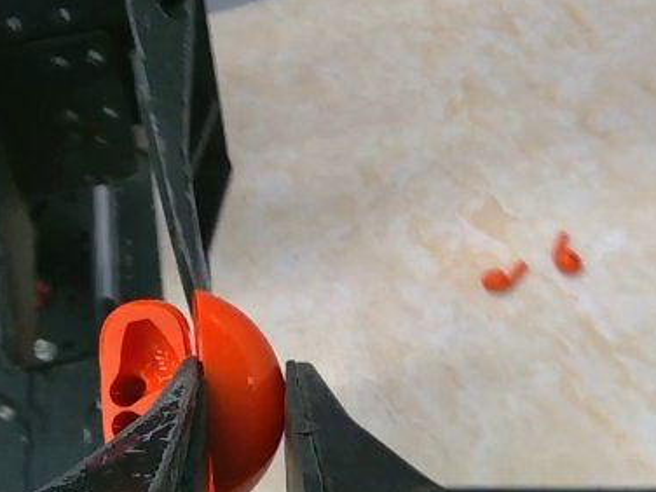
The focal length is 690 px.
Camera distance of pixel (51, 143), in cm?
Roughly 20.2 centimeters from the viewpoint.
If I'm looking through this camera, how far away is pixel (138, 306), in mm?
It's 152 millimeters away.
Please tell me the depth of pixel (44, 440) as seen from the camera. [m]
Roughly 0.435 meters.
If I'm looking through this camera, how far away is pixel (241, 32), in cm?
It's 66.0 centimeters away.
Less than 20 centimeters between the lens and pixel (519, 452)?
No.
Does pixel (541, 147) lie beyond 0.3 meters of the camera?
Yes.
